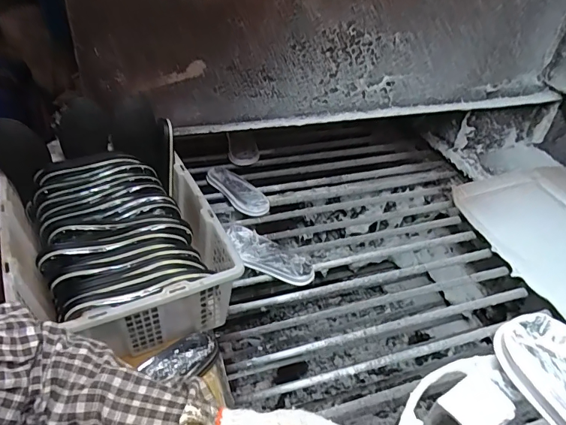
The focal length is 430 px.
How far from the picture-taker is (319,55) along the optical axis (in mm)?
1086

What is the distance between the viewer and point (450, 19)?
1.142 metres

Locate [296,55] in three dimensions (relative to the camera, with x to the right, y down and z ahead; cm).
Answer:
(2.9, -37.6, 106.7)

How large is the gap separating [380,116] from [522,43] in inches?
18.21

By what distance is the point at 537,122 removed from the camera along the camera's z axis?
1480 mm

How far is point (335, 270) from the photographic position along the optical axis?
1483mm

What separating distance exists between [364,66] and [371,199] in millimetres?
385

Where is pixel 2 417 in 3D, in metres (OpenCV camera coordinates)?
(-0.221, 0.161, 0.318)

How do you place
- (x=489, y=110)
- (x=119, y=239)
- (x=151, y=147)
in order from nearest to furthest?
(x=119, y=239), (x=151, y=147), (x=489, y=110)

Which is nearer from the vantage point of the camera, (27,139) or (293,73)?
(27,139)

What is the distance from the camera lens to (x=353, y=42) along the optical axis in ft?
3.610

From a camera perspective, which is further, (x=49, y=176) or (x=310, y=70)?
(x=310, y=70)

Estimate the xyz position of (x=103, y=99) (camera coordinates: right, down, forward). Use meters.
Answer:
(-0.428, -0.268, 1.022)

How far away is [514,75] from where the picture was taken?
1.349m

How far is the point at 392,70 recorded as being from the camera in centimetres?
118.6

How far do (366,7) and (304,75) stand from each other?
8.09 inches

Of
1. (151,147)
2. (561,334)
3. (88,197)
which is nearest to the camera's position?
(561,334)

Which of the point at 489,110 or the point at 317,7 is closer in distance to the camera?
the point at 317,7

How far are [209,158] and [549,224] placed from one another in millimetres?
973

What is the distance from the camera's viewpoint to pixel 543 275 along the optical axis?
3.347 ft

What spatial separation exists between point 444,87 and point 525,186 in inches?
14.47

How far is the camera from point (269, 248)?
102.9 centimetres

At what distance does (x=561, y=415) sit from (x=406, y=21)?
1.021m
